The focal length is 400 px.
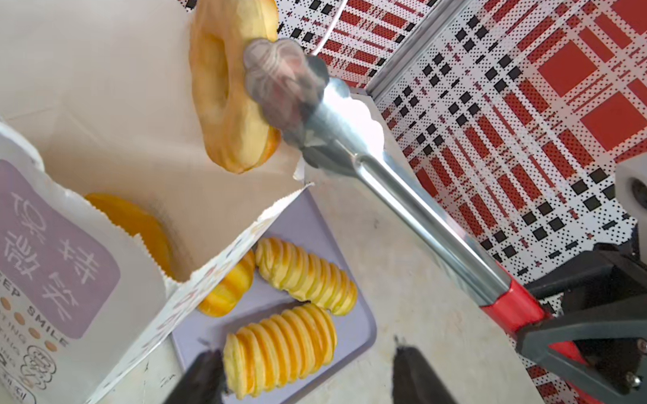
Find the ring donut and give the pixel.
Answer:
(229, 76)

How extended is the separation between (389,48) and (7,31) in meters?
0.789

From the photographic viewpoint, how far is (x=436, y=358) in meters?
0.635

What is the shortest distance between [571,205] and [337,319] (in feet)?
1.566

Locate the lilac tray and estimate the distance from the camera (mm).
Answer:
(352, 333), 557 mm

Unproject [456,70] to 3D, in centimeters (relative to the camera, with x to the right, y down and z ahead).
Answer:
(28.9, -27.2, 85.6)

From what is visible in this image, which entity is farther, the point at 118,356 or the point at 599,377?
the point at 599,377

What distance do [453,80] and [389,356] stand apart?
55.9 centimetres

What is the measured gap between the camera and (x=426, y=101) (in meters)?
0.912

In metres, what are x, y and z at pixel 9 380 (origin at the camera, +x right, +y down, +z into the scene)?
(-0.230, 0.119, 0.301)

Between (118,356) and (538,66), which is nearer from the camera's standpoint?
(118,356)

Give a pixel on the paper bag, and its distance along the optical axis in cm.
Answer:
(26,236), 18.8 cm

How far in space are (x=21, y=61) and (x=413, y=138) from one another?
2.636 feet

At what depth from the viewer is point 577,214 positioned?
2.391ft

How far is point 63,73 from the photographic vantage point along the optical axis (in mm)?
315

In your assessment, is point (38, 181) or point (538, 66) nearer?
point (38, 181)

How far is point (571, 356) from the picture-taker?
10.06 inches

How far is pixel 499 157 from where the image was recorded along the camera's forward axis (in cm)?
81.0

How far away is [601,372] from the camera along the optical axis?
256 mm

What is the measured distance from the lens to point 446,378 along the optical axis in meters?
0.627
